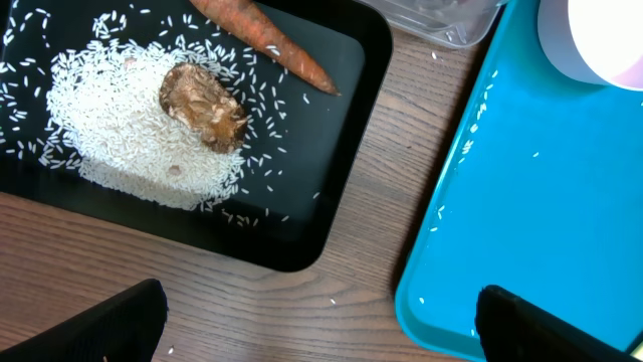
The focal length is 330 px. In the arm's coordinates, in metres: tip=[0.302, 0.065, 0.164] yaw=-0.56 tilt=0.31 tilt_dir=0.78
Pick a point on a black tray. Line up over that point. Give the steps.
Black tray: pixel (338, 28)
Going straight down, the gripper lands at: (305, 192)
Error right in the image ≈ 0.023 m
Error up in the image ≈ 0.123 m
Image right, in the arm's axes = (cos(yaw), sin(yaw)) = (cos(-0.56), sin(-0.56)) = (0.847, -0.531)
Image up, in the arm's axes = (-sin(yaw), cos(yaw)) = (0.531, 0.847)
Move = error right · image right + error up · image up = 0.023 · (0.847, -0.531) + 0.123 · (0.531, 0.847) = (0.085, 0.092) m
Target = tip + move = (0.302, 0.065) + (0.085, 0.092) = (0.387, 0.157) m
Distance to move = √(0.085² + 0.092²) = 0.125 m
Already lined up (within 0.02 m)? 0.125 ≥ 0.02, so no
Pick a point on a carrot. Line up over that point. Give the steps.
Carrot: pixel (237, 15)
Going straight down, the gripper lands at: (305, 192)
Error right in the image ≈ -0.046 m
Error up in the image ≈ 0.124 m
Image right, in the arm's axes = (cos(yaw), sin(yaw)) = (cos(-0.56), sin(-0.56)) = (0.847, -0.531)
Image up, in the arm's axes = (-sin(yaw), cos(yaw)) = (0.531, 0.847)
Move = error right · image right + error up · image up = -0.046 · (0.847, -0.531) + 0.124 · (0.531, 0.847) = (0.027, 0.129) m
Target = tip + move = (0.302, 0.065) + (0.027, 0.129) = (0.329, 0.194) m
Distance to move = √(0.027² + 0.129²) = 0.132 m
Already lined up (within 0.02 m)? 0.132 ≥ 0.02, so no
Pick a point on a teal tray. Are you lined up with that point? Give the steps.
Teal tray: pixel (532, 229)
Going straight down, the gripper lands at: (305, 192)
Error right in the image ≈ 0.197 m
Error up in the image ≈ -0.034 m
Image right, in the arm's axes = (cos(yaw), sin(yaw)) = (cos(-0.56), sin(-0.56)) = (0.847, -0.531)
Image up, in the arm's axes = (-sin(yaw), cos(yaw)) = (0.531, 0.847)
Move = error right · image right + error up · image up = 0.197 · (0.847, -0.531) + (-0.034) · (0.531, 0.847) = (0.149, -0.133) m
Target = tip + move = (0.302, 0.065) + (0.149, -0.133) = (0.451, -0.068) m
Distance to move = √(0.149² + (-0.133)²) = 0.200 m
Lined up (within 0.02 m)? 0.200 ≥ 0.02, so no
